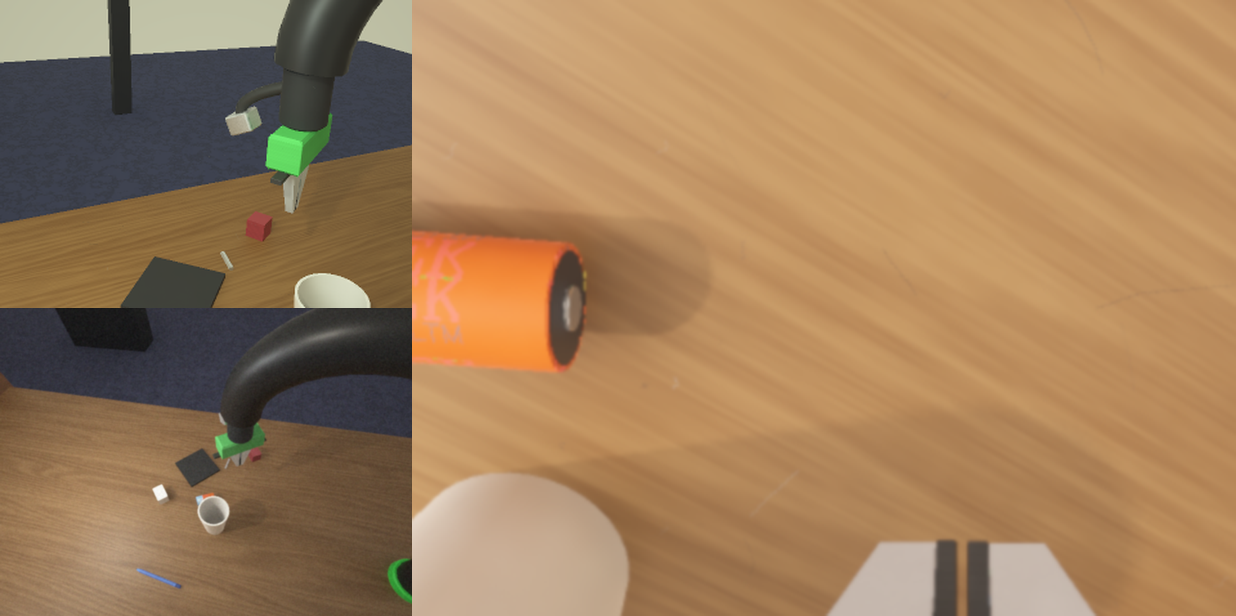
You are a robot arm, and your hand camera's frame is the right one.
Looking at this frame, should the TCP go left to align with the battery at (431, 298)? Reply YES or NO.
YES
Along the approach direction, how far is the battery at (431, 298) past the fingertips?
around 89 millimetres
